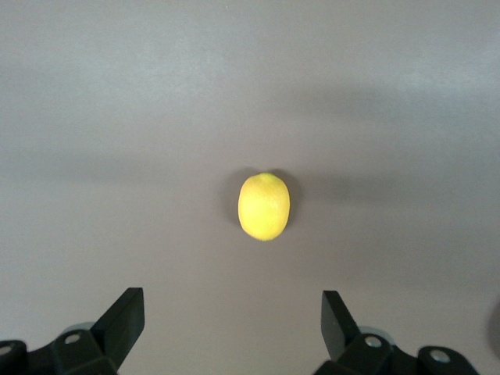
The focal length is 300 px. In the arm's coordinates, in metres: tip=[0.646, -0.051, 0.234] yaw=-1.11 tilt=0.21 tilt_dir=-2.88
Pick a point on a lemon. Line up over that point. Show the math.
Lemon: at (264, 207)
Where the gripper would land: (250, 197)
Error right in the picture ≈ 0.017 m
Error up in the picture ≈ -0.012 m
Picture right, in the arm's axes = (cos(yaw), sin(yaw)) = (cos(-1.11), sin(-1.11)) = (0.445, -0.896)
Picture up, in the arm's axes = (-sin(yaw), cos(yaw)) = (0.896, 0.445)
Move = error right * picture right + error up * picture up = 0.017 * (0.445, -0.896) + (-0.012) * (0.896, 0.445) = (-0.003, -0.021) m
New position = tip + move = (0.646, -0.051) + (-0.003, -0.021) = (0.643, -0.072) m
Length of the move = sqrt((-0.003)^2 + (-0.021)^2) = 0.021 m
Already lined up (within 0.02 m)? 0.021 >= 0.02, so no
